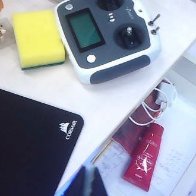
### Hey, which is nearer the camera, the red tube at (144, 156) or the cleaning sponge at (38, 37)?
The nearer one is the cleaning sponge.

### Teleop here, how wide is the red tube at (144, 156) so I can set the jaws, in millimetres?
It measures about 45mm.

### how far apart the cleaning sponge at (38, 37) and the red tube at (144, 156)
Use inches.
About 11.7in.

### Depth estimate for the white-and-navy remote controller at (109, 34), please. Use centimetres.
43.5cm or so.

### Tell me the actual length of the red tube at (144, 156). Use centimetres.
It comes to about 12.3cm.

